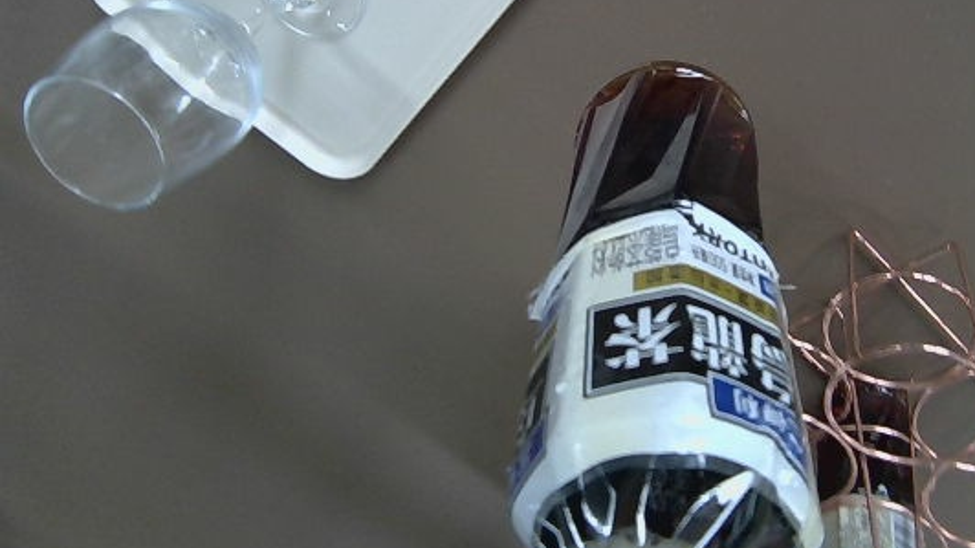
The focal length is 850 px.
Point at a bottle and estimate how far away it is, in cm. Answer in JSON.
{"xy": [662, 477], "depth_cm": 15.3}
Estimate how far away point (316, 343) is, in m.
0.68
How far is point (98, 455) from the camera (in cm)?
82.0
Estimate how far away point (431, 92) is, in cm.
53.5
